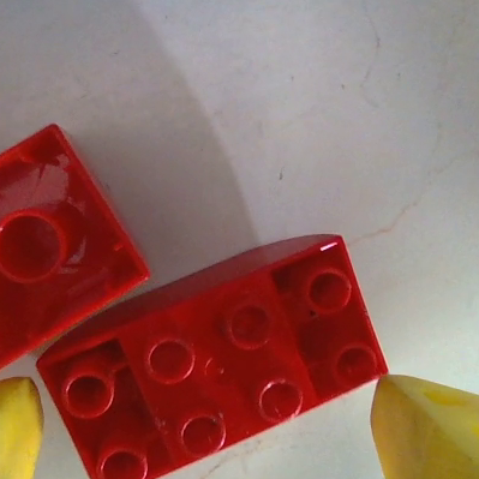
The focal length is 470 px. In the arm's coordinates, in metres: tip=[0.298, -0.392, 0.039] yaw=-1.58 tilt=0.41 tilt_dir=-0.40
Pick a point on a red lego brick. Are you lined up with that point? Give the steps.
Red lego brick: at (216, 364)
Spot straight below the gripper: (206, 400)
Error right in the picture ≈ 0.001 m
Error up in the picture ≈ 0.009 m
Picture right, in the arm's axes = (cos(yaw), sin(yaw)) = (cos(-1.58), sin(-1.58)) = (-0.009, -1.000)
Picture up, in the arm's axes = (-sin(yaw), cos(yaw)) = (1.000, -0.009)
Move = error right × picture right + error up × picture up = 0.001 × (-0.009, -1.000) + 0.009 × (1.000, -0.009) = (0.009, -0.001) m
New position = tip + move = (0.298, -0.392) + (0.009, -0.001) = (0.307, -0.393) m
Distance to move = √(0.009² + (-0.001)²) = 0.009 m
Lined up (within 0.02 m)? 0.009 < 0.02, so yes
